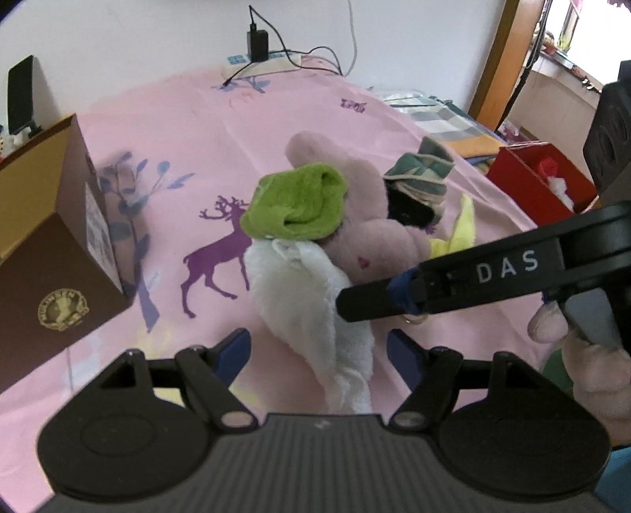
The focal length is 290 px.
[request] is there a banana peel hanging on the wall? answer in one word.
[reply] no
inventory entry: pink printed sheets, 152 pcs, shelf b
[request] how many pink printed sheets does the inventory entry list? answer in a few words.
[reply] 152 pcs
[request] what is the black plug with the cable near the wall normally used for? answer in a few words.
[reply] supplying power to a device
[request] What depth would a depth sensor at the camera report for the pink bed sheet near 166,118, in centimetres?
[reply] 38.0 cm.
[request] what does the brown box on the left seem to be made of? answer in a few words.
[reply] cardboard
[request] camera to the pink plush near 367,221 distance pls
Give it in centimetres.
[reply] 20.0 cm.
